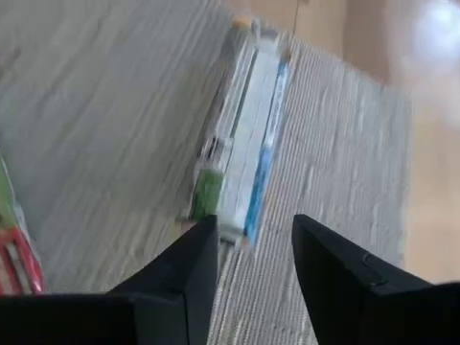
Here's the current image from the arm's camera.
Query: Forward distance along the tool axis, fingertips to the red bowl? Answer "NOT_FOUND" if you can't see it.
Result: NOT_FOUND
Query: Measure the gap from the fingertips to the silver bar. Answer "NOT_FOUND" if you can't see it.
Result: 0.050 meters
